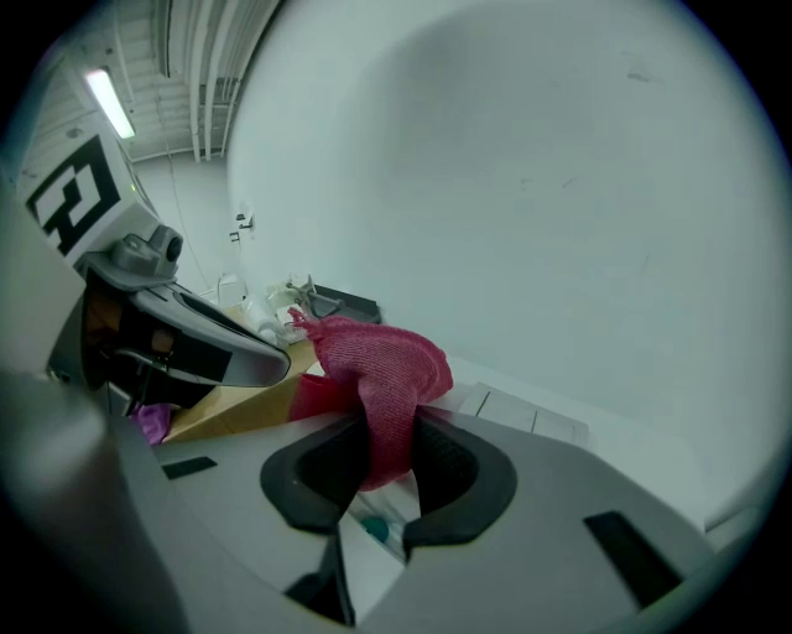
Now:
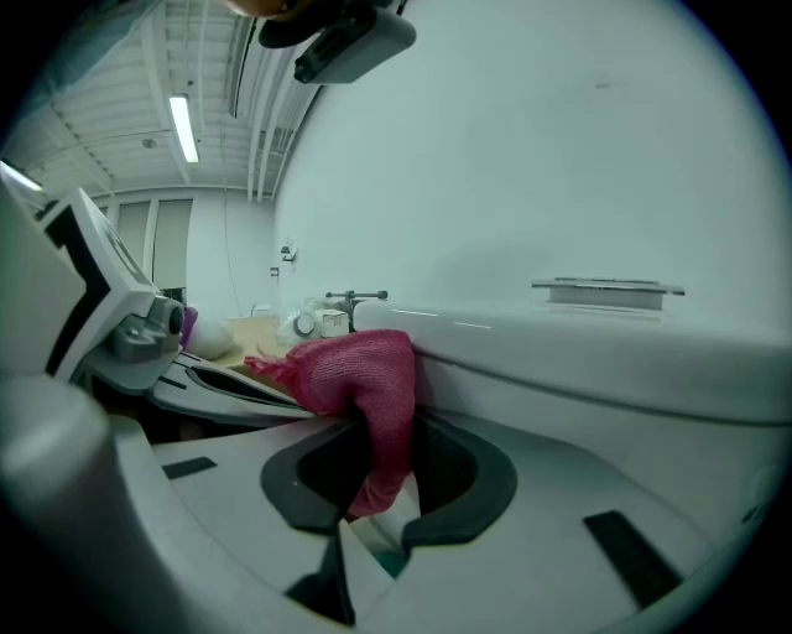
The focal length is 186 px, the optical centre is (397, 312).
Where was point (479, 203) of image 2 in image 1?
[448, 203]
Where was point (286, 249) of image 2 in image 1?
[241, 216]
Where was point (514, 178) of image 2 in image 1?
[495, 179]
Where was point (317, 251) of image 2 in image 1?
[274, 222]
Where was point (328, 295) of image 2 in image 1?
[288, 285]
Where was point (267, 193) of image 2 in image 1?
[216, 150]
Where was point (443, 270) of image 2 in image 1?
[405, 274]
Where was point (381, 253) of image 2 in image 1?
[340, 239]
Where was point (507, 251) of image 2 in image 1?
[474, 271]
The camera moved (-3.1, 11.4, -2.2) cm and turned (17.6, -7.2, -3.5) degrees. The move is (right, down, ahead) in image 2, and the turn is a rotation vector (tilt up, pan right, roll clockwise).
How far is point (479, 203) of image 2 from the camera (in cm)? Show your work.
Same point in image 1: (448, 203)
Lens distortion: too large to triangulate
Depth by eye ≈ 27.4 cm
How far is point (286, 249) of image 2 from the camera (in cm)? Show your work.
Same point in image 1: (241, 216)
Lens distortion: too large to triangulate
Depth by eye ≈ 130.5 cm
